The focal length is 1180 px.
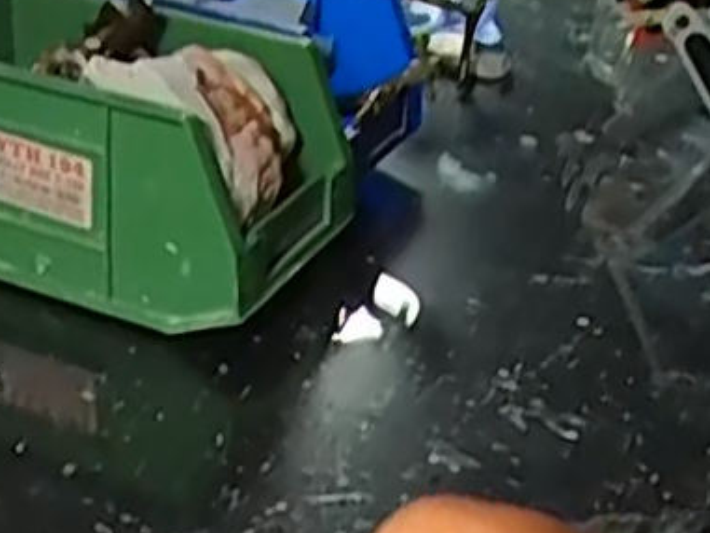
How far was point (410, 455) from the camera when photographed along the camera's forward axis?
0.377 metres

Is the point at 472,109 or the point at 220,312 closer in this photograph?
the point at 220,312

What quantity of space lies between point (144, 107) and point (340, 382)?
115 millimetres

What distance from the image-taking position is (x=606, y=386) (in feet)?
1.382

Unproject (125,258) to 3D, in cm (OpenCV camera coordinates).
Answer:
(-8.2, -0.3, 42.3)

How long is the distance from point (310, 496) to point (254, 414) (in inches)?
1.62

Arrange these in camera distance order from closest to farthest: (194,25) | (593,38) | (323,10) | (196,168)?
(196,168), (194,25), (323,10), (593,38)

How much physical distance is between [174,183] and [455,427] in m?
0.124

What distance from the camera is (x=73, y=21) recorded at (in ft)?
1.615

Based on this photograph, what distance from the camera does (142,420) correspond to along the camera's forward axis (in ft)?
1.268

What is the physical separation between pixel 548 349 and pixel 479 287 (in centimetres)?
5.4

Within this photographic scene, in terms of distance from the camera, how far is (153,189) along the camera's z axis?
40.3cm

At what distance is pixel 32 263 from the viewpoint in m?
0.444

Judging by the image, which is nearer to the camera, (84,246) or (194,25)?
(84,246)

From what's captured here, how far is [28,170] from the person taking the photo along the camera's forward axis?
1.396 feet

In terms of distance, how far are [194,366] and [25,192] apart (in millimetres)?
91

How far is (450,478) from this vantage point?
0.371 meters

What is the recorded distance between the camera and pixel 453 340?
44.2 centimetres

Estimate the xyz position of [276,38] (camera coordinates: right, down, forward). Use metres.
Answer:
(-0.031, -0.090, 0.463)

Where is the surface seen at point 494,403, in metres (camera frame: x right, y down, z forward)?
(0.048, 0.047, 0.407)

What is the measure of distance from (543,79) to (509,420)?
1.282ft

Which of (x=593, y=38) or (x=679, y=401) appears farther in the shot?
(x=593, y=38)

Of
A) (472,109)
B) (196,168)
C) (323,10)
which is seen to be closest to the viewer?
(196,168)
